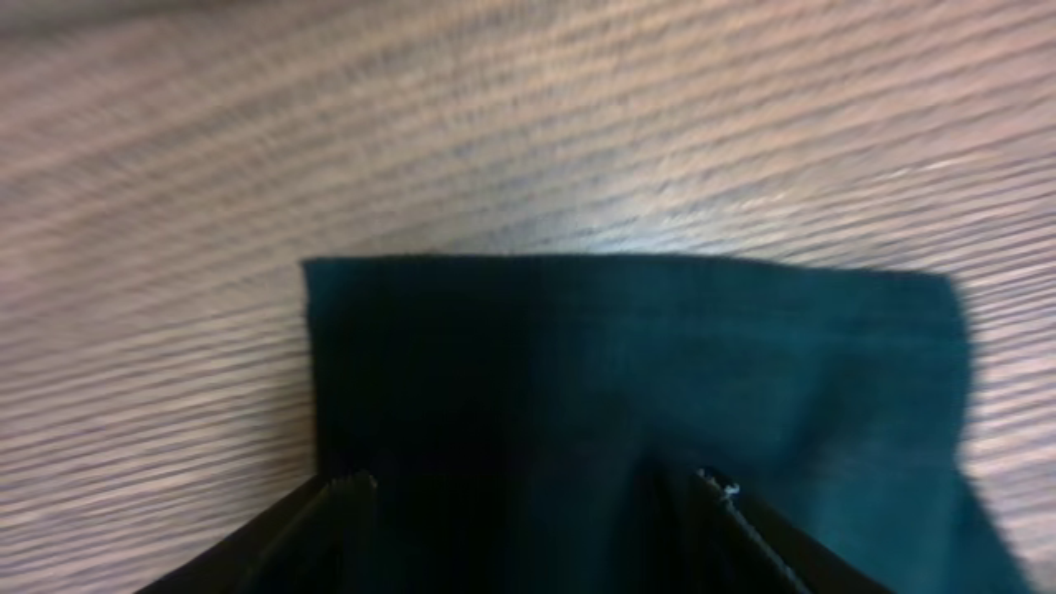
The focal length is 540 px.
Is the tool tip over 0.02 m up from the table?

Yes

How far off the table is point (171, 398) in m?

Relative to the table, the height of point (171, 398) is 0.000 m.

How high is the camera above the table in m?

The lens's height over the table is 0.135 m.

